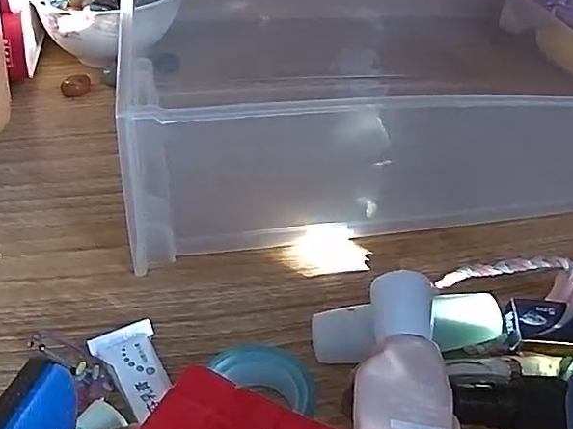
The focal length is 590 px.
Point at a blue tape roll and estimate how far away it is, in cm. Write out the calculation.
Location: (255, 365)
Opposite edges: (223, 351), (314, 392)
Size in pixels = sqrt((314 - 223)**2 + (392 - 351)**2) = 100 px
Actual size ~ 3.3 cm
Depth = focal length * actual size / size in pixels = 590 * 3.3 / 100 = 19.5 cm
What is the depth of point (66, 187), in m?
0.276
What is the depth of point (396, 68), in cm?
39.1
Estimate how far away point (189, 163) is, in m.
0.213
